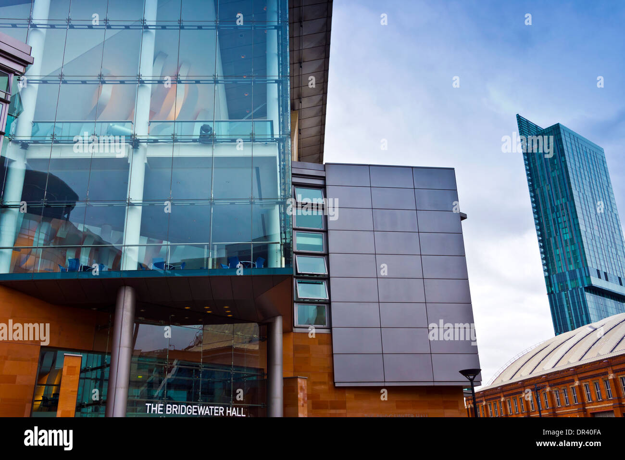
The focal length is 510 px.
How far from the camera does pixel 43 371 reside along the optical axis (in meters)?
21.3

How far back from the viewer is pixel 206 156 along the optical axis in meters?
23.6

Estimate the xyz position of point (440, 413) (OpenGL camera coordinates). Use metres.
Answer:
(7.46, -10.72, -29.69)

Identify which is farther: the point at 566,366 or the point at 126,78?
the point at 566,366

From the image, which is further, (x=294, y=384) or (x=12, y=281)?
(x=294, y=384)

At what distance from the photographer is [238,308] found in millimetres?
25062

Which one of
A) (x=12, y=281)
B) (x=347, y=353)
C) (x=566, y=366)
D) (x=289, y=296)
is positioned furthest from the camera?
(x=566, y=366)

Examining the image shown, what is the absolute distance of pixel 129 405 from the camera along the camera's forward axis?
21891mm

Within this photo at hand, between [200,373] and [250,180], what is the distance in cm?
975

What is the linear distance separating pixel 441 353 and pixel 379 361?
3916mm

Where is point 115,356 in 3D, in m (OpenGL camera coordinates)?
(-8.08, -5.19, -20.80)

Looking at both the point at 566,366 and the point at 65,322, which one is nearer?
the point at 65,322

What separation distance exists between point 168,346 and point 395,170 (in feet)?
62.9

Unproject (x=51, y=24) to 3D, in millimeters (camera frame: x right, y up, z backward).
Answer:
(-12789, 10078, -24906)

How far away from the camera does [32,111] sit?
23.5 meters

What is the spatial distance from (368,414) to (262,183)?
15.0 m

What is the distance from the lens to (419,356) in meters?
30.5

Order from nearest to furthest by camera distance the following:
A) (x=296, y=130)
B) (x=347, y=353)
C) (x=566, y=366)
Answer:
(x=347, y=353) → (x=296, y=130) → (x=566, y=366)

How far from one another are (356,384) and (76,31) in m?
23.8

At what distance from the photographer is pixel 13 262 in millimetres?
20922

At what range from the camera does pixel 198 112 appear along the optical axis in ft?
79.3

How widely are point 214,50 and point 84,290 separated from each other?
12893 mm

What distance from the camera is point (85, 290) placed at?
21703mm
